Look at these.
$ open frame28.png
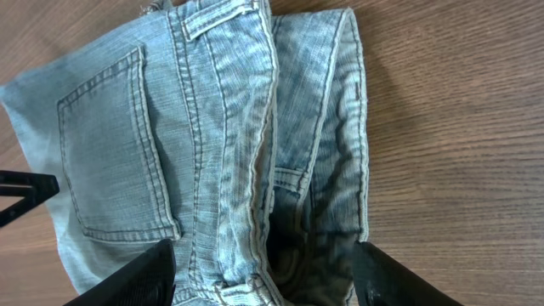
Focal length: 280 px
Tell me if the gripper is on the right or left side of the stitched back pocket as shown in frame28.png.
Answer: Right.
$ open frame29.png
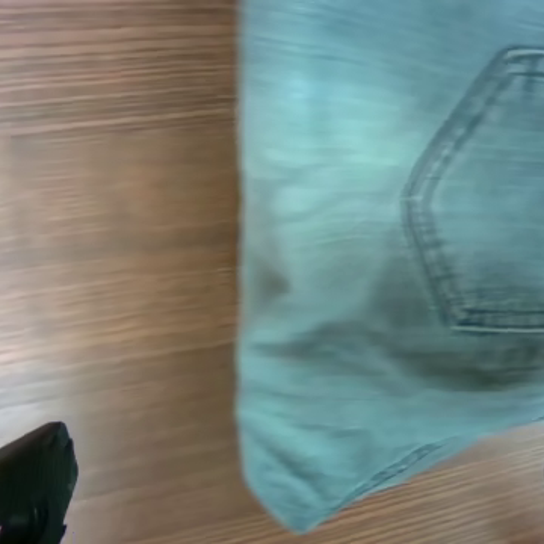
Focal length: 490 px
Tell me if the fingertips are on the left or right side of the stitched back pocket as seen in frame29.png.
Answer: Left.
